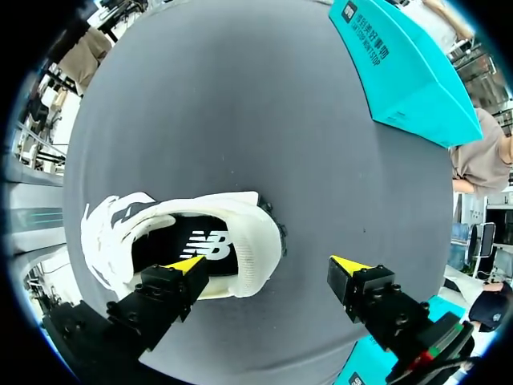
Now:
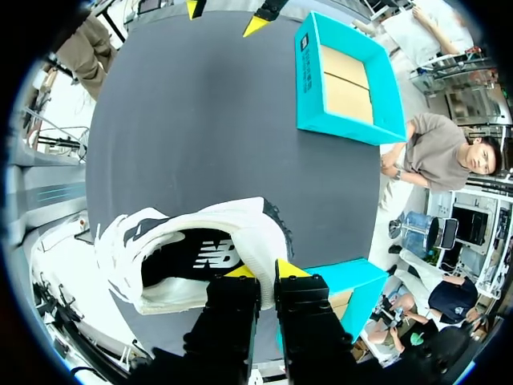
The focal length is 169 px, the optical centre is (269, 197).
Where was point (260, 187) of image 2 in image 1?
[330, 225]
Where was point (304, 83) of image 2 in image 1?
[371, 53]
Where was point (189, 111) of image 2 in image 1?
[190, 93]
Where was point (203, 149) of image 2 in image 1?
[216, 155]
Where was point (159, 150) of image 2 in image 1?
[139, 161]
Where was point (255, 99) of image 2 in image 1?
[302, 73]
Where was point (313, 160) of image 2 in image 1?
[400, 170]
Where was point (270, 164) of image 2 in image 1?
[345, 180]
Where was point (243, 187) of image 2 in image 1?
[299, 228]
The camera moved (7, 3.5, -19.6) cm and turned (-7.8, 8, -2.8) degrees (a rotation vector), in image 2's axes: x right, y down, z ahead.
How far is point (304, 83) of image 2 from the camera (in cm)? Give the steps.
Same point in image 1: (371, 53)
Lens distortion: too large to triangulate
Depth by eye: about 34.5 cm
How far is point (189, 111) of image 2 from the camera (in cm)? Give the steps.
Same point in image 1: (190, 93)
Lens distortion: too large to triangulate
Depth by eye: about 34.5 cm
